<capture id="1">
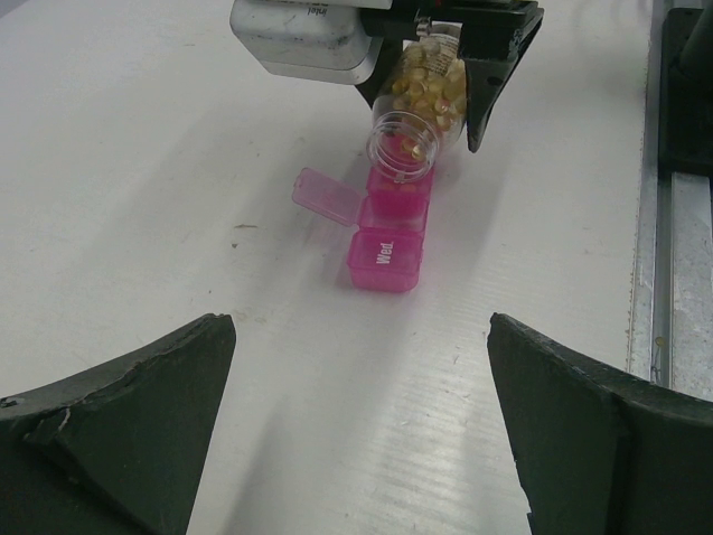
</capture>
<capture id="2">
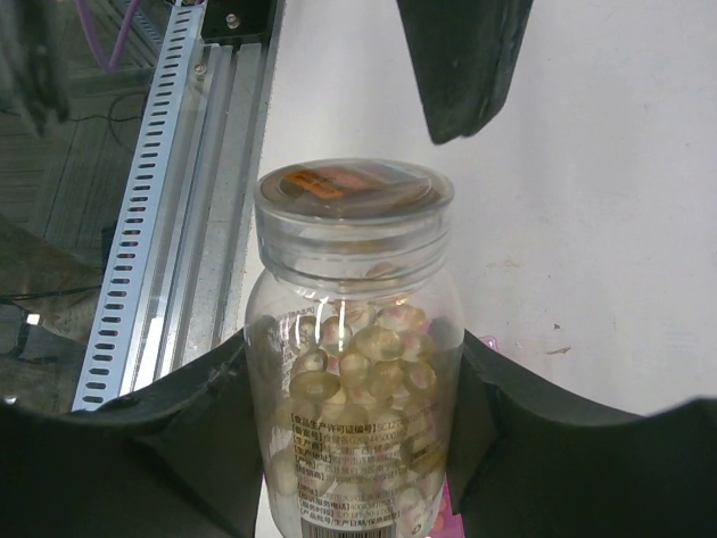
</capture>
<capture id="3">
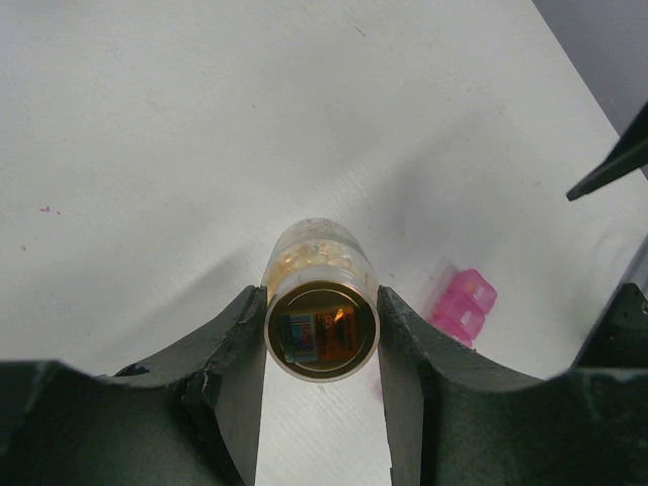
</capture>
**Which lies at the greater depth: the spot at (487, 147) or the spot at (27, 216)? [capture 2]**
The spot at (27, 216)

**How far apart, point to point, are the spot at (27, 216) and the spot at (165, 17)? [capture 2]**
124.3 centimeters

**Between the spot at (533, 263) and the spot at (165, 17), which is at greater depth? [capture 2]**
The spot at (165, 17)

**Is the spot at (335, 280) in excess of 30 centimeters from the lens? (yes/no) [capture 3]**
No

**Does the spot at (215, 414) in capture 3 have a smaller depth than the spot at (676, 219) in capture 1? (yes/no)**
Yes

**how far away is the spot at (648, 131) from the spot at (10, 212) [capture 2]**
171.2 centimeters

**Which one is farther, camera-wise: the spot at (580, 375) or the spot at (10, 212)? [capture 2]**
The spot at (10, 212)

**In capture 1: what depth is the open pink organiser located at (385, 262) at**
23.5 centimeters

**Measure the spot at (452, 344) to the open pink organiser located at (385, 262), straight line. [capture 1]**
5.5 centimeters

